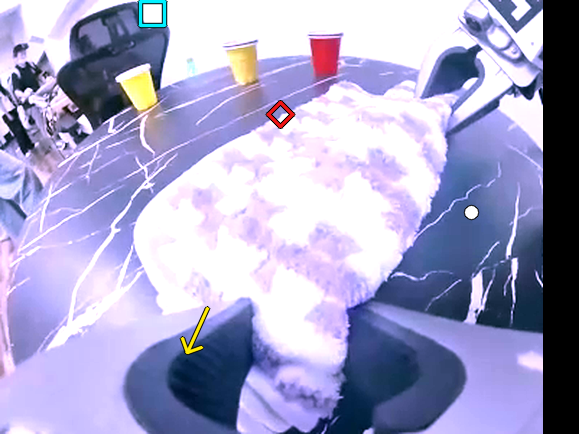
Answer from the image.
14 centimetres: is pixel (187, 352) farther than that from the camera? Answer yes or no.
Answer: No.
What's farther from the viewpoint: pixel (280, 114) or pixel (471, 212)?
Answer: Pixel (280, 114).
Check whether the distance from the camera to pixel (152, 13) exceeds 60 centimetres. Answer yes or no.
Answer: Yes.
